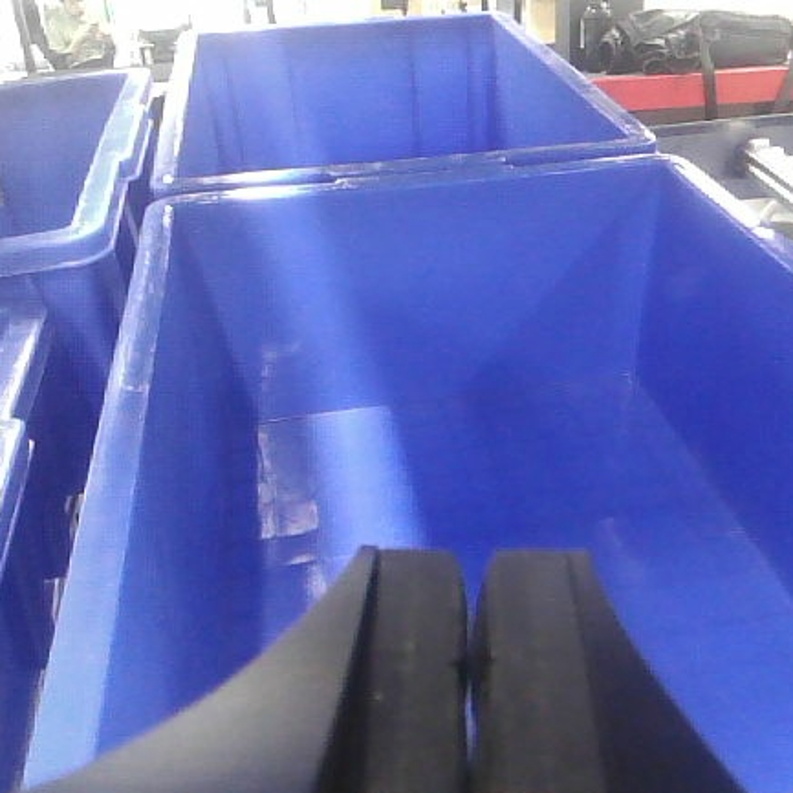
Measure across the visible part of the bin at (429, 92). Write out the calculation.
Actual size ≈ 35.2 cm
Endpoints: (164, 115), (584, 79)
Size in the image = √((584 − 164)² + (115 − 79)²) = 422 px
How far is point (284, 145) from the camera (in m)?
1.021
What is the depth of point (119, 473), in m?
0.335
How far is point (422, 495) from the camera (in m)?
0.580
